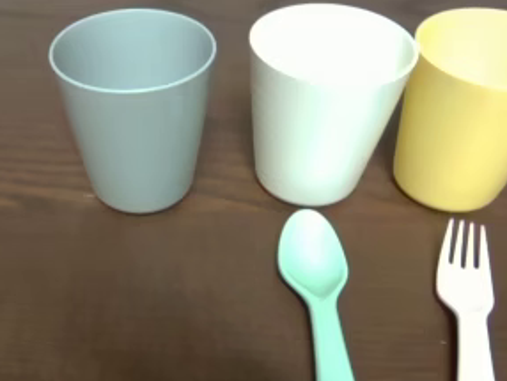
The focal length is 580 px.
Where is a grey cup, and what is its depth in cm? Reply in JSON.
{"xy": [130, 55], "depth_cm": 30.1}
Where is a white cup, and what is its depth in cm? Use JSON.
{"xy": [332, 50], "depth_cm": 30.4}
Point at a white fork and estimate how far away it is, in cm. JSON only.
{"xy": [461, 277], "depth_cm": 27.7}
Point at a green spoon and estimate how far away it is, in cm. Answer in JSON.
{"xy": [312, 256], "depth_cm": 28.1}
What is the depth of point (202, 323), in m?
0.265
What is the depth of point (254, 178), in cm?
33.3
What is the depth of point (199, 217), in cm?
31.2
